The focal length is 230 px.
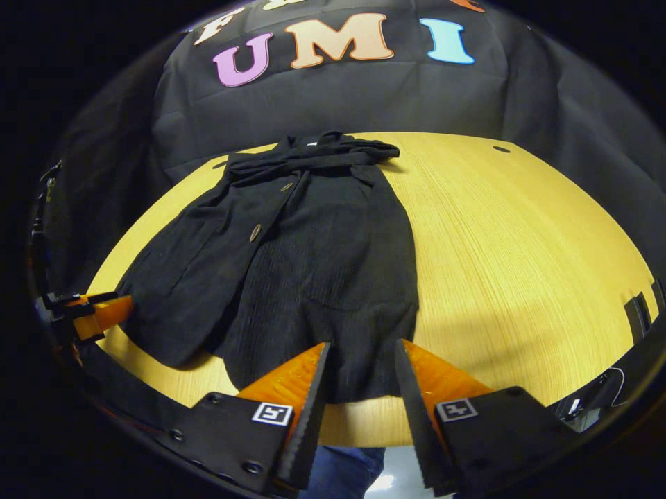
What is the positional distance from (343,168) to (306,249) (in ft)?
0.68

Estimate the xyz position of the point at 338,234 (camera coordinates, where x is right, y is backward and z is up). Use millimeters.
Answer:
(6, -236, 18)

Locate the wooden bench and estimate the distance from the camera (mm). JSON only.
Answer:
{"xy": [528, 263], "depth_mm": 177}

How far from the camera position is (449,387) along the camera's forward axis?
0.07 m

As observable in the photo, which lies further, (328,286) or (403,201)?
(403,201)

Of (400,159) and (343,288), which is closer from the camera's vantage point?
(343,288)

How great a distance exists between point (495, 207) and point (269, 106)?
33.96 inches

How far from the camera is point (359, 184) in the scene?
327 millimetres

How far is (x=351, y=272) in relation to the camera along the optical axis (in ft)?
0.65

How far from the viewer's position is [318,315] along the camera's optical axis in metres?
0.17

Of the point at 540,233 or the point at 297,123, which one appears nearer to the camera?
the point at 540,233

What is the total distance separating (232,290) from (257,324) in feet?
0.16

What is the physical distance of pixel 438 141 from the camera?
20.87 inches

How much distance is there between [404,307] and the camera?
162 millimetres

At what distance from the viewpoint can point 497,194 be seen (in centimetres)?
28.8

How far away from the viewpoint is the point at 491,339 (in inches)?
5.08

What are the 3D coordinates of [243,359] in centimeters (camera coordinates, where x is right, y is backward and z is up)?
(-7.0, -14.2, -9.0)

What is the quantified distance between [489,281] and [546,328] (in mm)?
79
